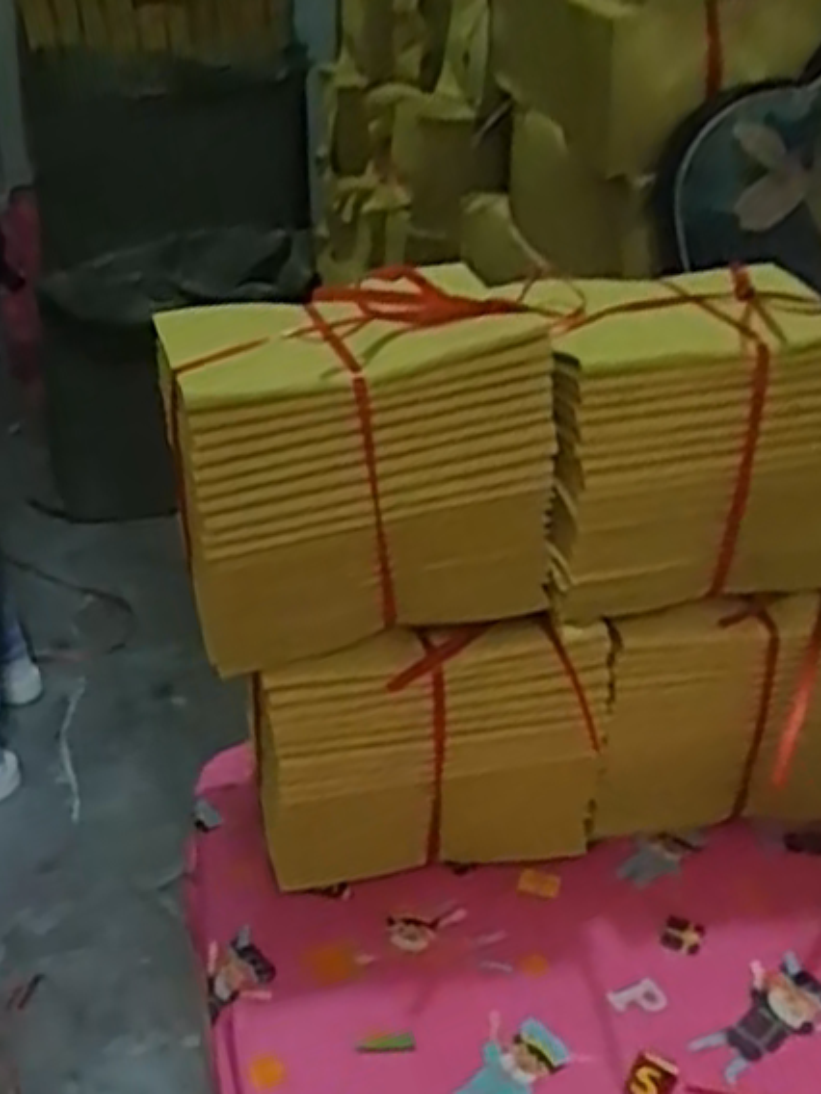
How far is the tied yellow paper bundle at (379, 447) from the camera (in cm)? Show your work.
Opposite edges: (178, 494), (555, 430)
Physical size: about 17.8 cm
Size in the image = sqrt((555 - 178)^2 + (494 - 430)^2) = 382 px
Focal length: about 1290 px
Distance from the camera = focal length * physical size / size in the image = 1290 * 17.8 / 382 = 60.1 cm
